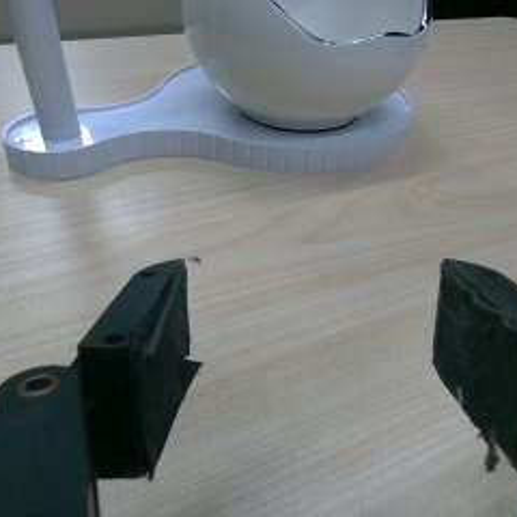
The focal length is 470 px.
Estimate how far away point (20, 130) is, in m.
0.251
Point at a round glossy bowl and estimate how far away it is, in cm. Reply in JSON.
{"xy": [304, 59], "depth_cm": 22.0}
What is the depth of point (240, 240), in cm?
21.0
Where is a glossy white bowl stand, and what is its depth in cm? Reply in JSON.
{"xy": [65, 143], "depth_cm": 24.2}
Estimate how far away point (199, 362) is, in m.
0.155
